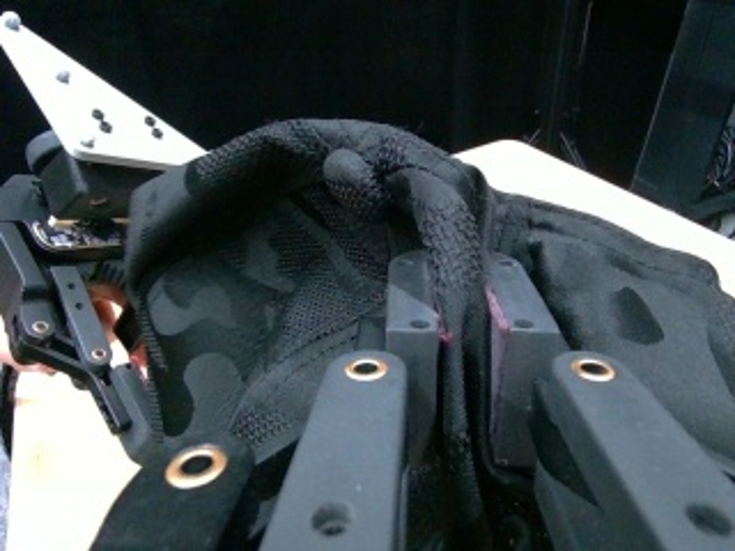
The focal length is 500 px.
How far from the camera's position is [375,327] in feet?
0.299

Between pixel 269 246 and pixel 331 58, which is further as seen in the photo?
pixel 331 58

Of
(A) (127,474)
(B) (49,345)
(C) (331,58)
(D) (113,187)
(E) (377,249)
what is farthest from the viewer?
(C) (331,58)

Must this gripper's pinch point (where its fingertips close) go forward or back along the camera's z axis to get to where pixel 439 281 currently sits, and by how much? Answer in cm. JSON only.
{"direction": "back", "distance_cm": 1.8}

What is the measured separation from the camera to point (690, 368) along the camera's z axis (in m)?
0.091

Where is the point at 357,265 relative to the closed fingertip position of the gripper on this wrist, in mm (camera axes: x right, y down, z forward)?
(-21, -9, 9)

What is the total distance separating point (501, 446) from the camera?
0.082 metres

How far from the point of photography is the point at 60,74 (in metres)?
0.214

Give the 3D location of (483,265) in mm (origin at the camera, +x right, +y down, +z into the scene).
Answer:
(23, -2, 98)

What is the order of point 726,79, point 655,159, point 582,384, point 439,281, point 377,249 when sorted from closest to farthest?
point 582,384, point 439,281, point 377,249, point 726,79, point 655,159

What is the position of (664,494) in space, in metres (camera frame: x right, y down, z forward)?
(0.030, 0.022, 0.048)

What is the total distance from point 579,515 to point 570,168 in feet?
1.957

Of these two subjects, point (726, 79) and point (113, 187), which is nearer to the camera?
point (113, 187)

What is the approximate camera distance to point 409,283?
3.74 inches

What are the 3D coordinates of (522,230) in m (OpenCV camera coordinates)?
(0.045, -0.013, 0.142)

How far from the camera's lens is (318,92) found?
107.8 centimetres

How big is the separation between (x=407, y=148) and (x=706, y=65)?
141.5 cm

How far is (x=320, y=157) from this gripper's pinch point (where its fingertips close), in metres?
0.047

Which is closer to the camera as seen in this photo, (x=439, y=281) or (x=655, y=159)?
(x=439, y=281)

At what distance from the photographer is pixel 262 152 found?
0.118m

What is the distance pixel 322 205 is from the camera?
128 mm

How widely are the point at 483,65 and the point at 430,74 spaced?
152 mm

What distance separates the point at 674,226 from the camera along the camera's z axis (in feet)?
1.562

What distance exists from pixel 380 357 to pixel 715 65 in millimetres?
1466

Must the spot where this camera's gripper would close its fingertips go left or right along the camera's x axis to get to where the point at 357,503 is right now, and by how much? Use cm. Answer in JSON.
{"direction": "left", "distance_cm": 2.0}

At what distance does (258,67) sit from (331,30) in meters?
0.170
